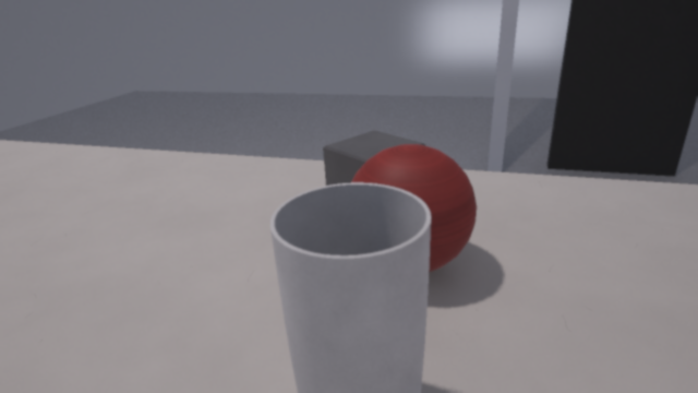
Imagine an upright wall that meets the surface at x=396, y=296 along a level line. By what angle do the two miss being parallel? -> 0°
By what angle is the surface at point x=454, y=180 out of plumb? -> 41°
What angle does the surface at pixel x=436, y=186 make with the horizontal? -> 49°
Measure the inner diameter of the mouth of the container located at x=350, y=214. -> 4.7 cm
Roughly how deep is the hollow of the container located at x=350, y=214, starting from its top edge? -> 8.1 cm
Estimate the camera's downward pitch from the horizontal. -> 25°
